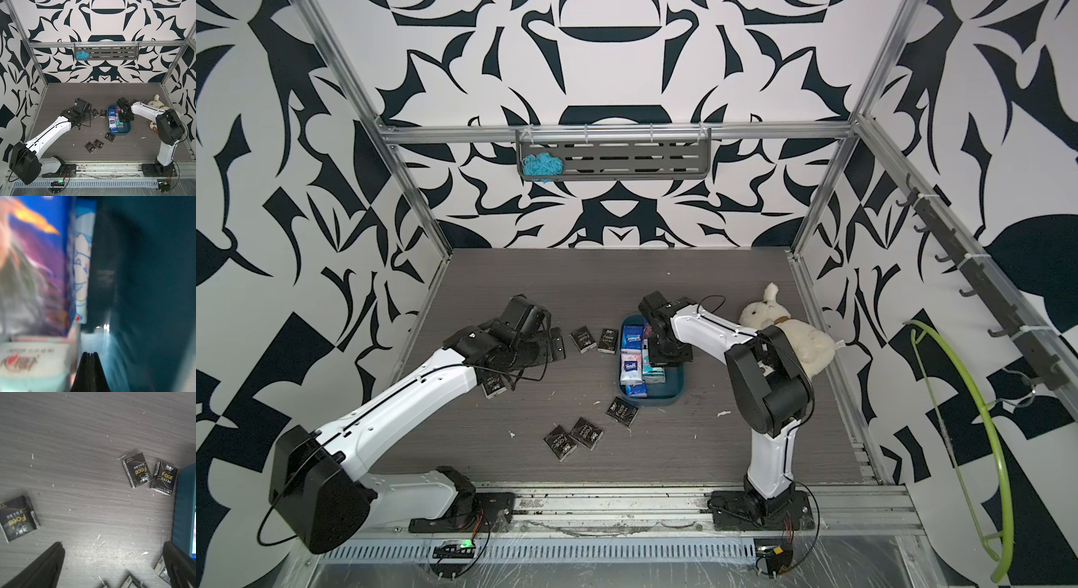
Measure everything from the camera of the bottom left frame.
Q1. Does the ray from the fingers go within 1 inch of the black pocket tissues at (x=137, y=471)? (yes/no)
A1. No.

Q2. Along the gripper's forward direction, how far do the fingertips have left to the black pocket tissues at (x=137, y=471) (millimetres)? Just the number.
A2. 163

